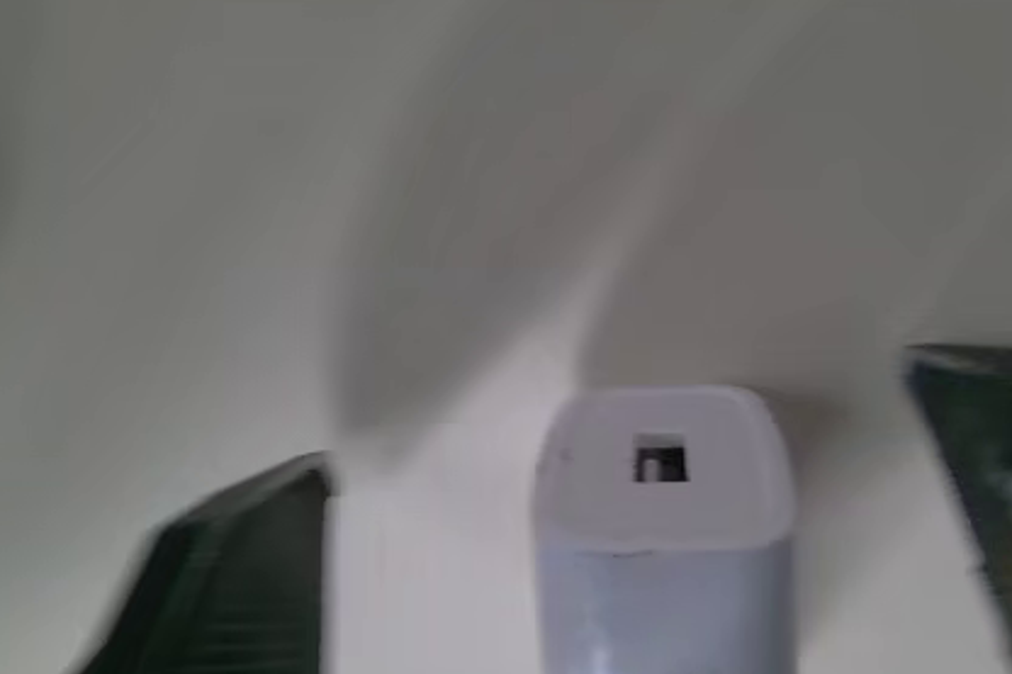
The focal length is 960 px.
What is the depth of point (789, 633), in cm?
8.5
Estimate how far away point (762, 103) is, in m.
0.098
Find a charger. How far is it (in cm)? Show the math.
Location: (662, 607)
Edges: (541, 646), (793, 641)
Apparent span = sqrt((793 - 541)^2 + (646 - 641)^2) = 252 px
Physical span: about 2.3 cm
Distance = focal length * physical span / apparent span = 960 * 2.3 / 252 = 8.8 cm
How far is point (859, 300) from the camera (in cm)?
10.3
